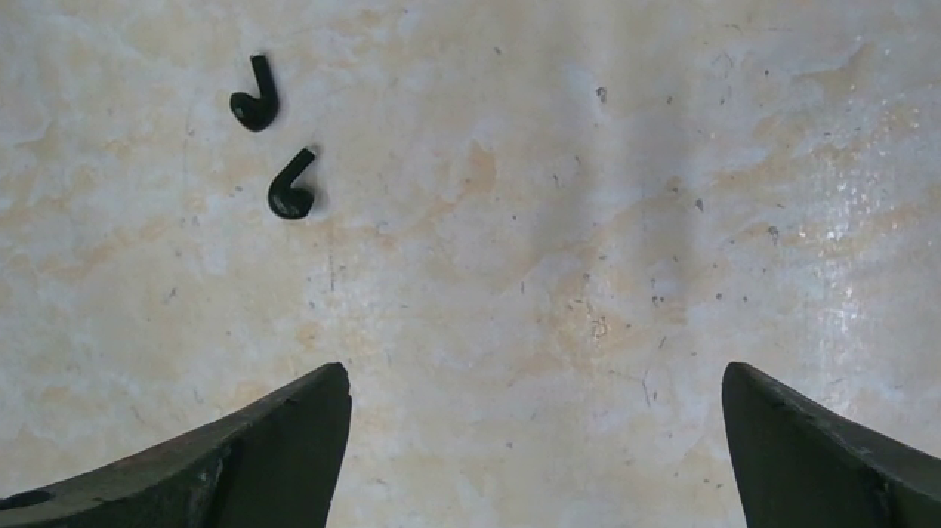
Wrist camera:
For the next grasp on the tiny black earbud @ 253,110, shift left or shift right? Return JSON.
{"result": "left"}
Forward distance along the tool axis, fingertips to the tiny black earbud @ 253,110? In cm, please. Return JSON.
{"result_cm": 14.6}
